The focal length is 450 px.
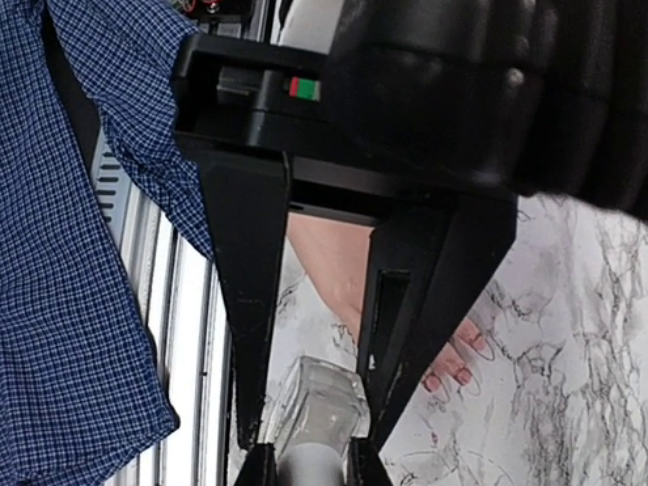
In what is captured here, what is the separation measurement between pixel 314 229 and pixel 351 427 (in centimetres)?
19.8

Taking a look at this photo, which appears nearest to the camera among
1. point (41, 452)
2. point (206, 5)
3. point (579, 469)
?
point (41, 452)

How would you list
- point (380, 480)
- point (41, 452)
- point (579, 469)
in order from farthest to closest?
1. point (579, 469)
2. point (41, 452)
3. point (380, 480)

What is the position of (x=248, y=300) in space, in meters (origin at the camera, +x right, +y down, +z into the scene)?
(-0.018, 0.014, 0.106)

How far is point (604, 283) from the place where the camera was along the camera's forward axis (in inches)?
13.17

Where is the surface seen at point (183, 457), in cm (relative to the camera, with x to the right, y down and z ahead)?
(-9.8, 15.4, 28.6)

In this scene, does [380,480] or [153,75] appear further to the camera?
[153,75]

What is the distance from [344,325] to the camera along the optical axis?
31.2cm

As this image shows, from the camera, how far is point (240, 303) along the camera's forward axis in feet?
0.348

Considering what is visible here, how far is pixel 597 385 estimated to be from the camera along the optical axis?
314 mm

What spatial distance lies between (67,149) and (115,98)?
6.1 centimetres

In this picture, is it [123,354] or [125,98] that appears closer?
[123,354]

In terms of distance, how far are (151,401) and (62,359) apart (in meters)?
0.077

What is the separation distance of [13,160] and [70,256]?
0.355ft

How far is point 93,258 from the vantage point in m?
0.306

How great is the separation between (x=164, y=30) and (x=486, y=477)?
42.0cm

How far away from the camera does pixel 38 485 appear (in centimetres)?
26.6

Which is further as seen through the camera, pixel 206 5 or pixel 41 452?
pixel 206 5

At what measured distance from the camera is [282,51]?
10.0cm

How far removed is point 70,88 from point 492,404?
1.410 ft

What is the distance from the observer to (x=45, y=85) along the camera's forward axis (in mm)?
318

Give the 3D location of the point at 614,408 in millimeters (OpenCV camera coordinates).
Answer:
(247, 140, 311)

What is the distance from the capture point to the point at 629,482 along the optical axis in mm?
296
